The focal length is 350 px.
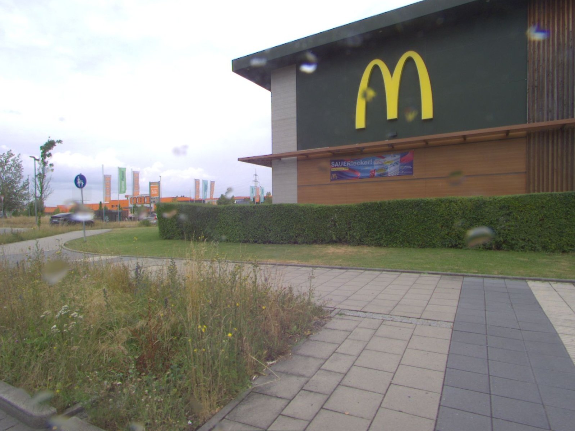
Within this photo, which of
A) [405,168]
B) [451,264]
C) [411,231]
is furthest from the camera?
[405,168]

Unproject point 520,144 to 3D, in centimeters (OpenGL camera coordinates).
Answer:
(901, 263, -1434)

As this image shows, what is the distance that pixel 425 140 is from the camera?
15.2 meters

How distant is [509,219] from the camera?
30.5 ft

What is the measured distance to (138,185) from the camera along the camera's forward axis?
62.9m

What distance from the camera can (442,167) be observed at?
51.4ft

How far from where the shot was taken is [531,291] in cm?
543

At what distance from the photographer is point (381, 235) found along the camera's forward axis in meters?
10.8

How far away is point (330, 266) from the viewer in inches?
302

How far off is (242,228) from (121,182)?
54.2m

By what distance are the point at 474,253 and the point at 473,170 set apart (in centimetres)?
708

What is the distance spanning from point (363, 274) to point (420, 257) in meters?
2.56

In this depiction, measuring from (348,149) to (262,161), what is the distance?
17.9 ft

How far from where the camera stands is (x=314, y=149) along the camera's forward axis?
730 inches

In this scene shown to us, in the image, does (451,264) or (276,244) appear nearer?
(451,264)

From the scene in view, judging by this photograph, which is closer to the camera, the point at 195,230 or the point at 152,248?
the point at 152,248

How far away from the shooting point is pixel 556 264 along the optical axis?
295 inches

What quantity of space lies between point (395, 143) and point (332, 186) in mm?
3759

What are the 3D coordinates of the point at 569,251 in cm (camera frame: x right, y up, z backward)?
(664, -84, -877)

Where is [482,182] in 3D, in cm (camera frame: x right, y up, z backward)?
(792, 128, -1496)

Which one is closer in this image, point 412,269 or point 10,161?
point 412,269

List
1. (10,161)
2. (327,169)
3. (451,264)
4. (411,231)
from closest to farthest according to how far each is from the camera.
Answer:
(451,264)
(411,231)
(327,169)
(10,161)

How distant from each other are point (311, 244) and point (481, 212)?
5.07 m
